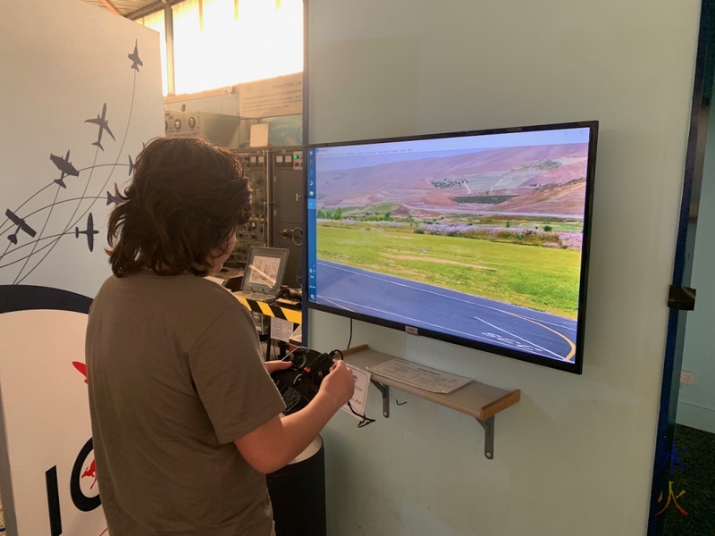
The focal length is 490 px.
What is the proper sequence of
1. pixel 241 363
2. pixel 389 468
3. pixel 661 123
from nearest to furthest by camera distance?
pixel 241 363 → pixel 661 123 → pixel 389 468

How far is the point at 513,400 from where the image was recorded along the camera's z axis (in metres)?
1.36

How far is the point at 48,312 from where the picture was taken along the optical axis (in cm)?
156

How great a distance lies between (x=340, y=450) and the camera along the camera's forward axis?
1.99 metres

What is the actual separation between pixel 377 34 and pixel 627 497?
5.10 feet

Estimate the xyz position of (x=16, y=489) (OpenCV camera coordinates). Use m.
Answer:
(-1.03, 0.67, 1.48)

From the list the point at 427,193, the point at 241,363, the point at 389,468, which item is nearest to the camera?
the point at 241,363

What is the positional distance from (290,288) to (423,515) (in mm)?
1123

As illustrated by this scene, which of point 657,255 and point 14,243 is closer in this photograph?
point 657,255

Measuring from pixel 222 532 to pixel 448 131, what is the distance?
1.20m

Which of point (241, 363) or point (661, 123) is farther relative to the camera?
point (661, 123)

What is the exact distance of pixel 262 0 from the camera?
12.3 ft

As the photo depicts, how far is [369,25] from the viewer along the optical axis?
166cm

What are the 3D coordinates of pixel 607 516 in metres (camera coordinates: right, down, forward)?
(0.66, 0.65, 1.28)

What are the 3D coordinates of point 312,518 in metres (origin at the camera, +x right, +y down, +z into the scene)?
(-0.17, 0.94, 1.83)

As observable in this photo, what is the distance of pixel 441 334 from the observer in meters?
1.43

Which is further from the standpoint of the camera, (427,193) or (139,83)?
(139,83)

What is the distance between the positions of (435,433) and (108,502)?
100cm

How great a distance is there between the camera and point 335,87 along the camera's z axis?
70.7 inches

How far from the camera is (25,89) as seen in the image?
1.46 meters

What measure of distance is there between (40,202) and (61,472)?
88cm

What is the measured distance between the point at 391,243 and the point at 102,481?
974mm

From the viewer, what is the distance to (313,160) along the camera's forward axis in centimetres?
173
